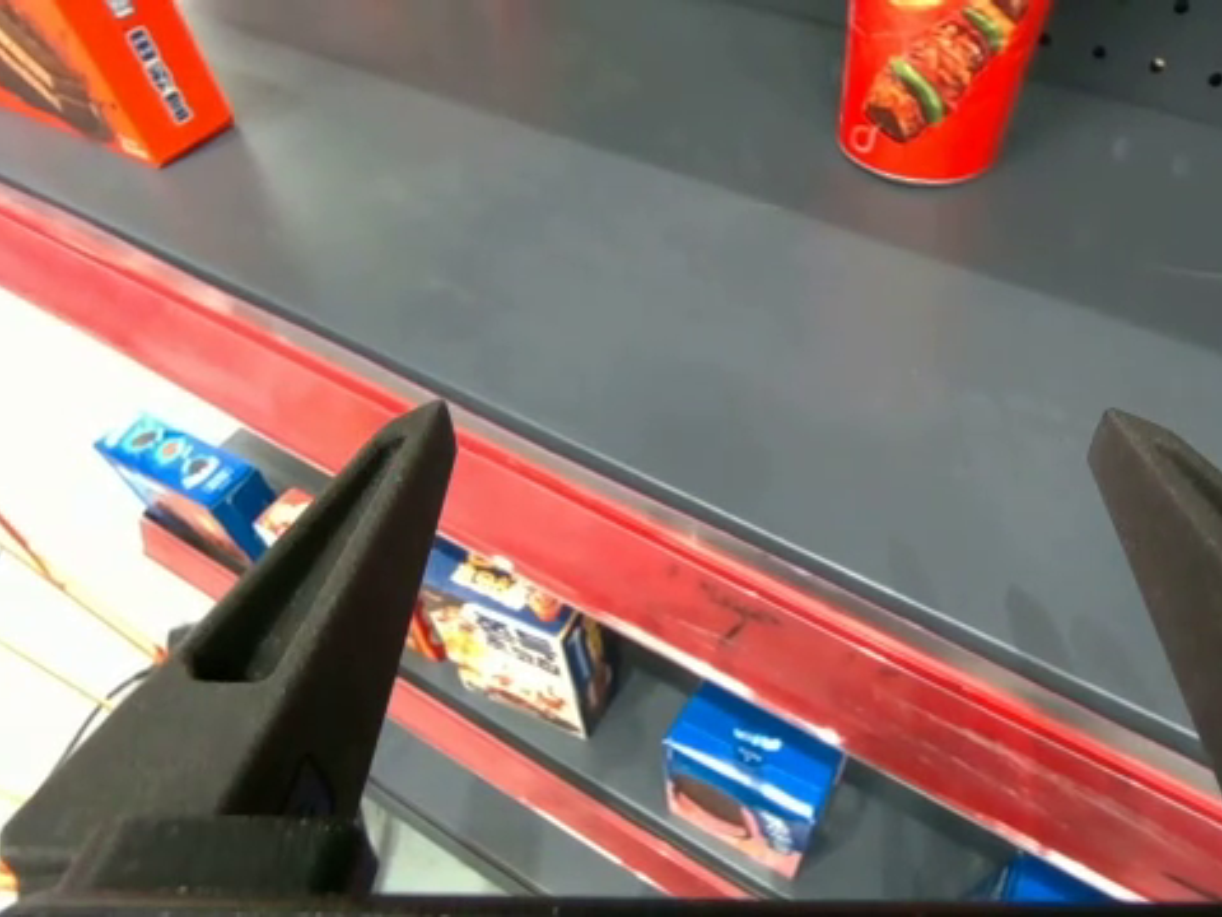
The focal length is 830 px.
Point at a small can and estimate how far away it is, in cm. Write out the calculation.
Location: (940, 52)
Endpoints: (843, 91), (1017, 91)
Apparent size = 1017 - 843 = 174 px
Actual size ~ 6.9 cm
Depth = focal length * actual size / apparent size = 830 * 6.9 / 174 = 32.9 cm
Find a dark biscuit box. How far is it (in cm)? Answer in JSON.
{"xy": [87, 62], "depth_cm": 32.1}
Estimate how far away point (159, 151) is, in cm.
35.3
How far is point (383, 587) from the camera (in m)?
0.10
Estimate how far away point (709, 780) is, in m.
0.48
